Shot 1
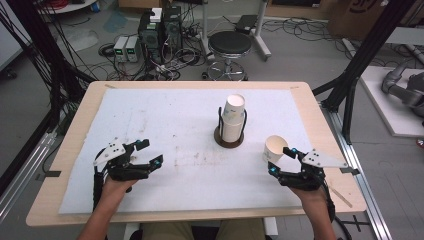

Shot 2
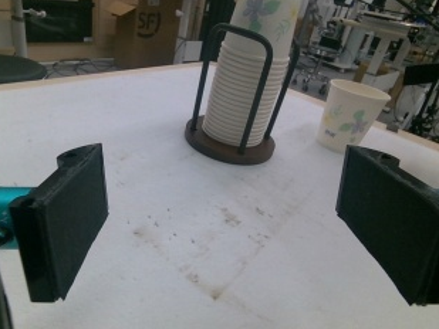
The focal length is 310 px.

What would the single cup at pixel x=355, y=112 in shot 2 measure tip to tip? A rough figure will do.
10 centimetres
